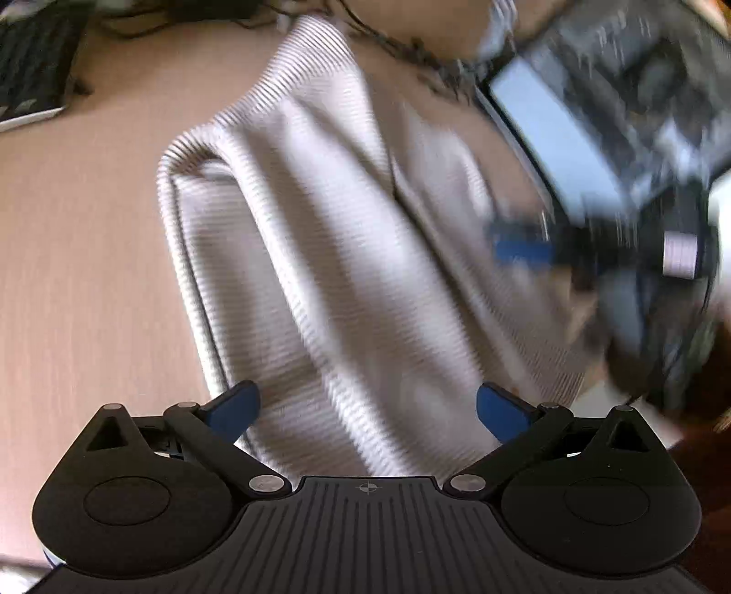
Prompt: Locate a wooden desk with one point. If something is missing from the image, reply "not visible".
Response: x=82, y=256

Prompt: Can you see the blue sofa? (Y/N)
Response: N

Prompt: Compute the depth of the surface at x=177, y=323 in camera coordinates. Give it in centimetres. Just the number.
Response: 15.8

